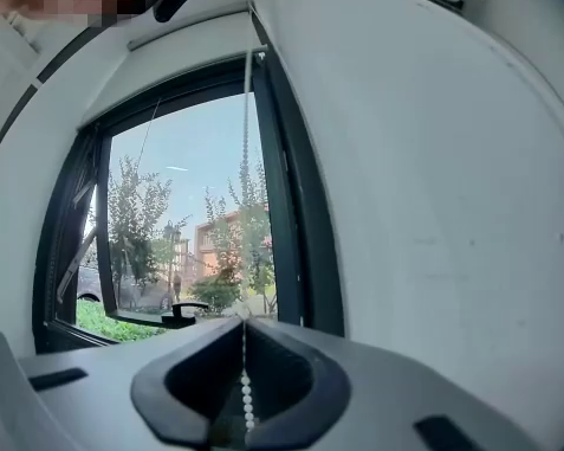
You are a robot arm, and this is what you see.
Next: depth of the spot at (212, 303) minus depth of the spot at (295, 79). In inches, please. No need to be exact. Say it as you would aloud.
six inches
hey which is further back, the spot at (144, 122) or the spot at (274, 77)
the spot at (144, 122)
Which is further off, the spot at (368, 328) or the spot at (127, 230)?
the spot at (127, 230)
distance camera the spot at (97, 243)
In inches, please. No need to be exact. Say it as you would aloud.
seventeen inches
Please give distance of the spot at (295, 79) from the spot at (144, 122). In inches, please. No need to be exact. Say it as you would aloud.
twenty-three inches
